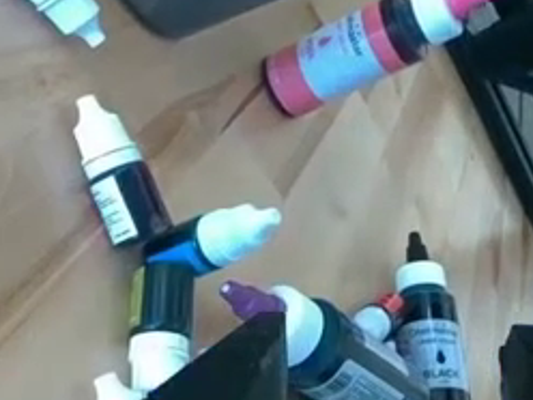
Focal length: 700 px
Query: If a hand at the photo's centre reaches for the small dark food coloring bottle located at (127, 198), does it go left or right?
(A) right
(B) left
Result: B
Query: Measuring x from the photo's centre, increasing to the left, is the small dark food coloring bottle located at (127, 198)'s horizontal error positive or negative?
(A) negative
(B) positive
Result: B
